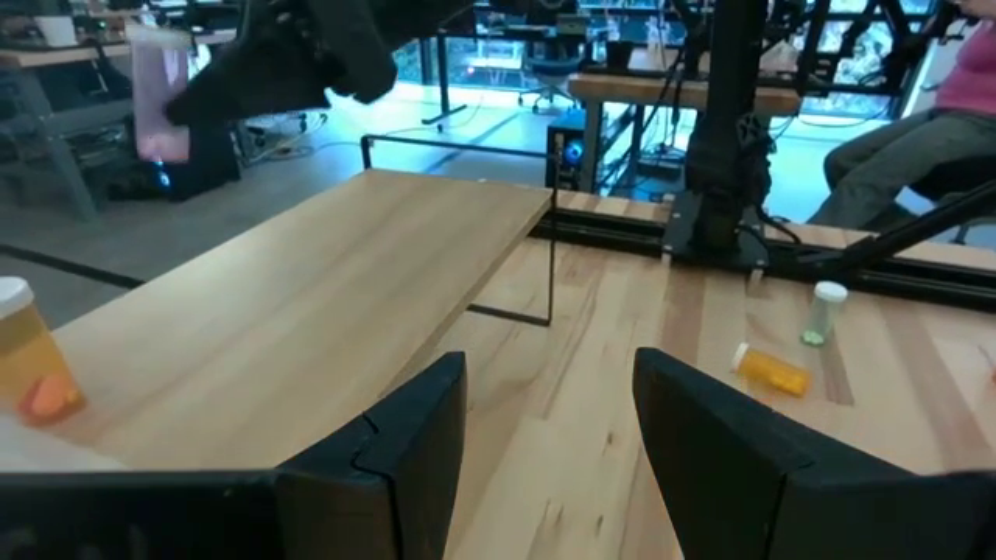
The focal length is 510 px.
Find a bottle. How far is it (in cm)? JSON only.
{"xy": [831, 293], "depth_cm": 48.2}
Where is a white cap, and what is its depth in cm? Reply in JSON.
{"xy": [16, 290], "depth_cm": 19.5}
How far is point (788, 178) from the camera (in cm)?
304.2
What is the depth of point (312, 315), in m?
0.29
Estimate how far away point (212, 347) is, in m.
0.26
